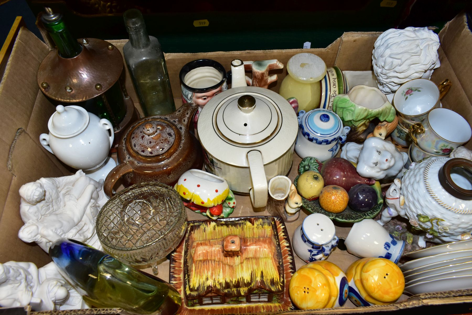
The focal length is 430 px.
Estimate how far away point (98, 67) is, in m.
0.692
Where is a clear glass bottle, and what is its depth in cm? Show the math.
Pixel: (147, 66)
Endpoints: (130, 10), (161, 114)
Span in the image = sqrt((161 - 130)^2 + (114 - 10)^2) = 109 px
Physical span: about 18.9 cm
Distance from the camera = focal length * physical span / span in the image = 430 * 18.9 / 109 = 74.6 cm
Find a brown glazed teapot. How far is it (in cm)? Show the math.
Pixel: (157, 150)
Endpoints: (103, 185), (198, 108)
Span in the image = sqrt((198 - 103)^2 + (185 - 108)^2) = 122 px
Physical span: about 19.6 cm
Distance from the camera = focal length * physical span / span in the image = 430 * 19.6 / 122 = 69.1 cm
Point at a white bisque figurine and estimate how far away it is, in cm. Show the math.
Pixel: (61, 209)
Endpoints: (22, 219), (106, 198)
Span in the image = sqrt((106 - 22)^2 + (219 - 198)^2) = 87 px
Physical span: about 12.8 cm
Distance from the camera = focal length * physical span / span in the image = 430 * 12.8 / 87 = 63.3 cm
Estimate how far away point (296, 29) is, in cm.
93.9
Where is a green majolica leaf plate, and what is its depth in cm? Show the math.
Pixel: (342, 215)
Endpoints: (303, 203), (375, 216)
Span in the image = sqrt((375 - 303)^2 + (216 - 203)^2) = 73 px
Physical span: about 11.8 cm
Distance from the camera = focal length * physical span / span in the image = 430 * 11.8 / 73 = 69.5 cm
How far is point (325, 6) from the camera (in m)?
0.896
